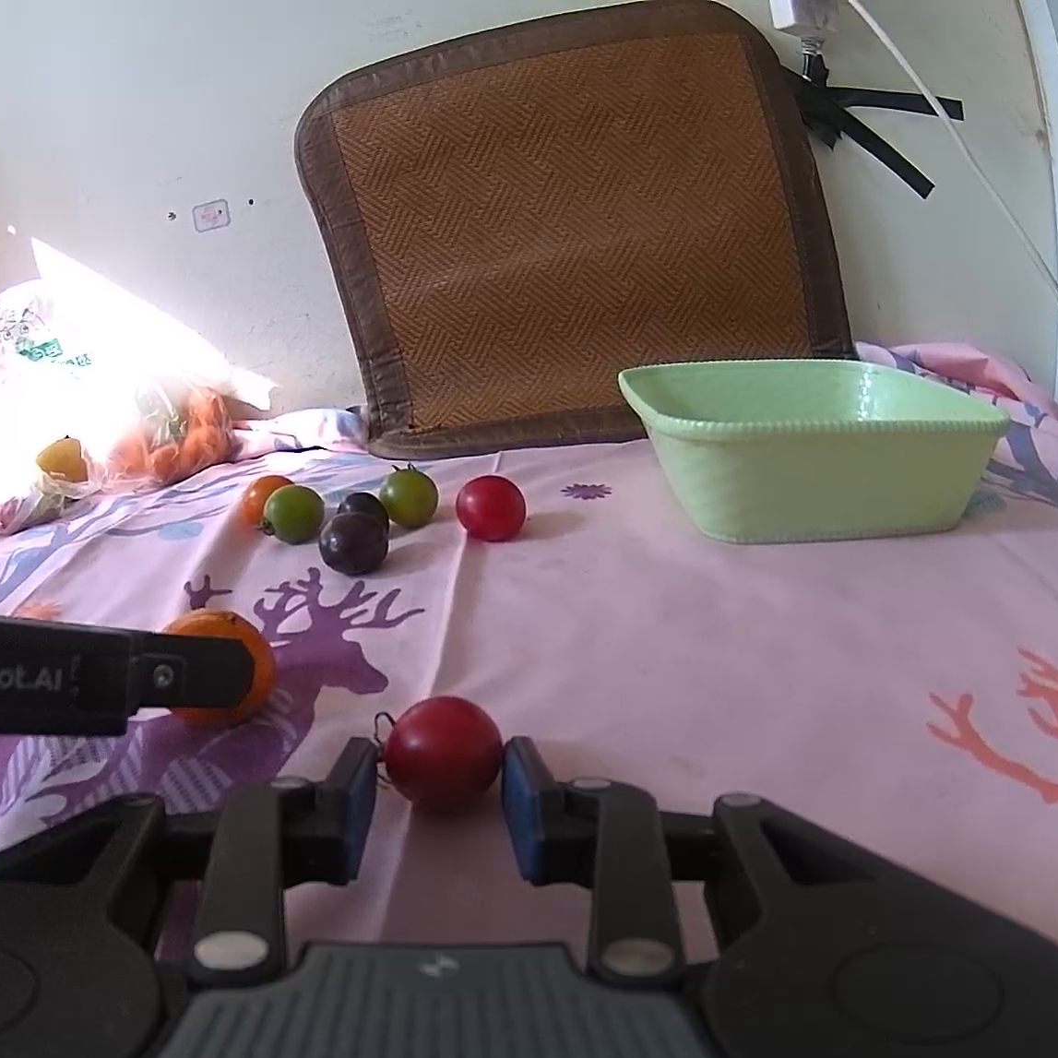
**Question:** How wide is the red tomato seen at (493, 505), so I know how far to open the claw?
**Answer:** about 3.1 centimetres

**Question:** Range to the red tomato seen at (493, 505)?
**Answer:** about 29.6 centimetres

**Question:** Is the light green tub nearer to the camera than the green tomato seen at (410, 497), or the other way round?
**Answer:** the light green tub

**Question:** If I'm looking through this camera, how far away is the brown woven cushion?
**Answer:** about 44.9 centimetres

